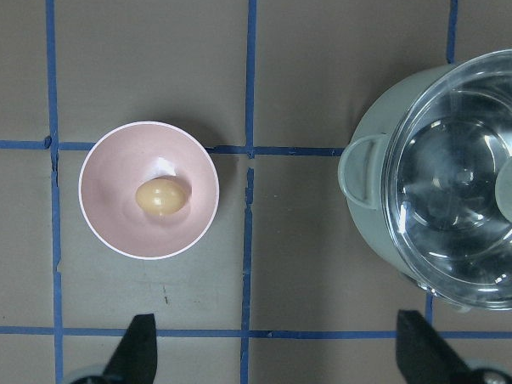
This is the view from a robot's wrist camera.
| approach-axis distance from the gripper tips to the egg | 290 mm |
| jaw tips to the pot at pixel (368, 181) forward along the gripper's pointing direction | 223 mm |
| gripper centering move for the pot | right: 106 mm, up: 33 mm |
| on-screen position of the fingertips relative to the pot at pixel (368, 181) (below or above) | below |
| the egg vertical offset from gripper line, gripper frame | up: 7 mm |
